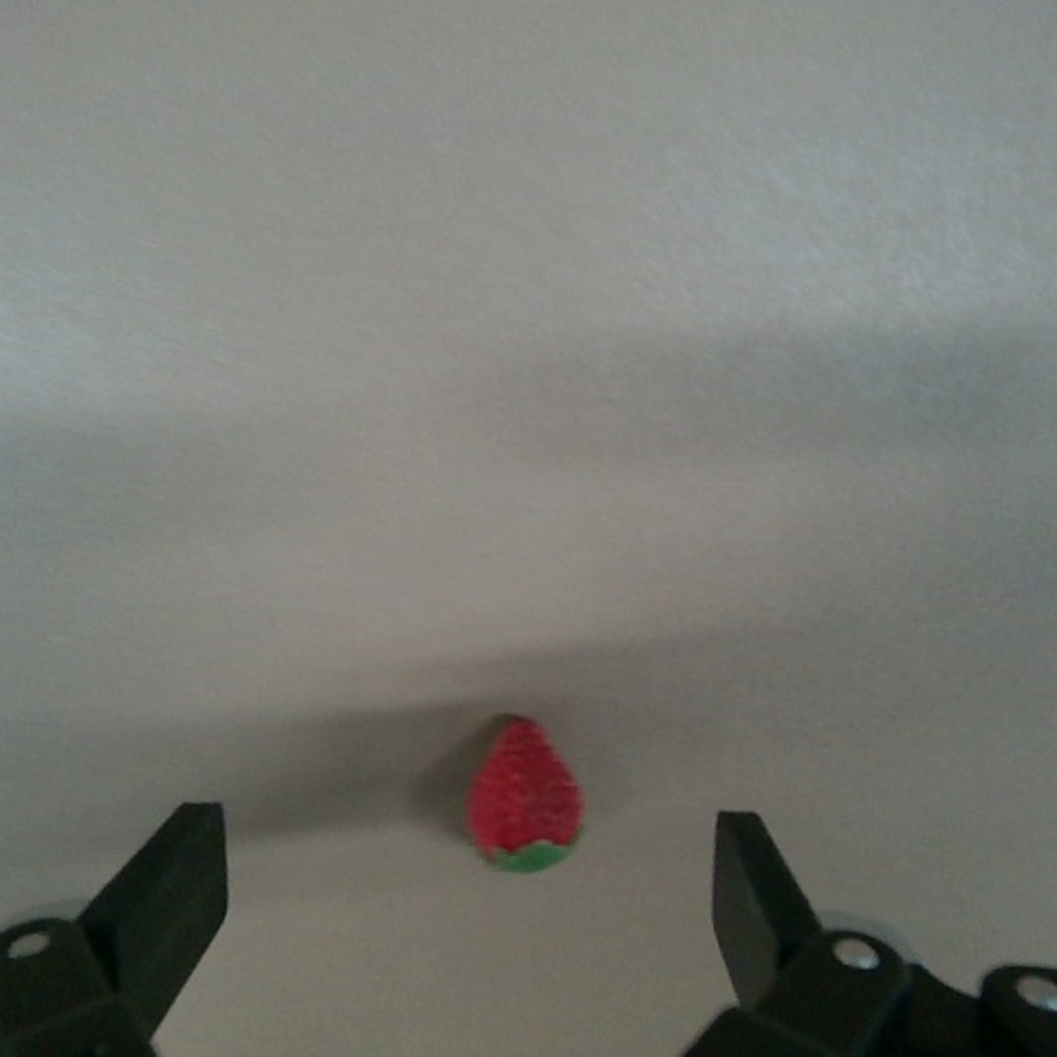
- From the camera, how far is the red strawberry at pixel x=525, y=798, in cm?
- Maybe 20.4 centimeters.
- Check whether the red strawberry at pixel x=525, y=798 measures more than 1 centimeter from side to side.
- yes
